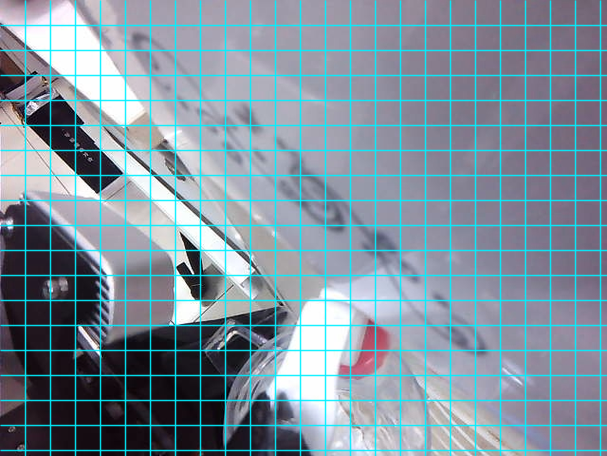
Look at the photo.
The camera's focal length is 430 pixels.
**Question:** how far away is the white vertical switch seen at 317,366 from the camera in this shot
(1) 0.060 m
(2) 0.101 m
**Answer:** (2)

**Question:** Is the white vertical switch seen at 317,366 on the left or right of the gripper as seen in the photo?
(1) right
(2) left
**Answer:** (1)

